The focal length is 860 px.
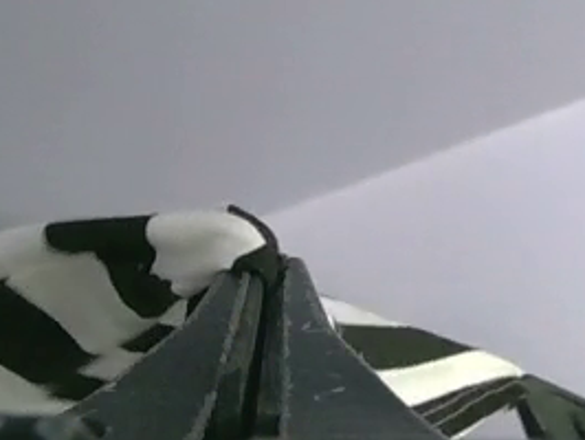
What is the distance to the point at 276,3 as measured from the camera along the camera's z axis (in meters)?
0.379

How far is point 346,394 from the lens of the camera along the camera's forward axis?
87 millimetres

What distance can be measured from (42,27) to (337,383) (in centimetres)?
27.2

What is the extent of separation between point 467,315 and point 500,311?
3.2 centimetres

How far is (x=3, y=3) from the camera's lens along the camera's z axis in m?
0.299

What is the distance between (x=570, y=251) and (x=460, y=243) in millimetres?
105

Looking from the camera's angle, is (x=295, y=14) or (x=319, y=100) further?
(x=319, y=100)

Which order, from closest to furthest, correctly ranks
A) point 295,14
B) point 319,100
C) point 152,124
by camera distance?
point 295,14, point 152,124, point 319,100

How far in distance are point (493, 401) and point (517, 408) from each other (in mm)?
31

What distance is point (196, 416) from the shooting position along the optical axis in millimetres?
80

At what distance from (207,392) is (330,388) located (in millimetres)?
12

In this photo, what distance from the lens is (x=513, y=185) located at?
0.841 metres

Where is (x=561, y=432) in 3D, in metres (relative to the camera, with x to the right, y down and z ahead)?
(0.149, 0.117, 0.478)

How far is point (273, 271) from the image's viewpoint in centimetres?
13.3

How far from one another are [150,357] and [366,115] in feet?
1.803

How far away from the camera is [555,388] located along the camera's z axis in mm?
487

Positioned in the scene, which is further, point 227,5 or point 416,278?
point 416,278

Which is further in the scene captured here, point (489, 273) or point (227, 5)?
point (489, 273)

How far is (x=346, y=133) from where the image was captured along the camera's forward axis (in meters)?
0.667

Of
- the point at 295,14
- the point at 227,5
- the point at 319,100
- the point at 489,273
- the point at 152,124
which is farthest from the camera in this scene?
the point at 489,273

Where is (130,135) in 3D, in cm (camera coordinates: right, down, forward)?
(-9.2, -4.8, 48.9)

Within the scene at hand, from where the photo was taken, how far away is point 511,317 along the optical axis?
32.82 inches

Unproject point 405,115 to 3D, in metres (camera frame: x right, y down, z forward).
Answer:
(0.090, -0.083, 0.676)
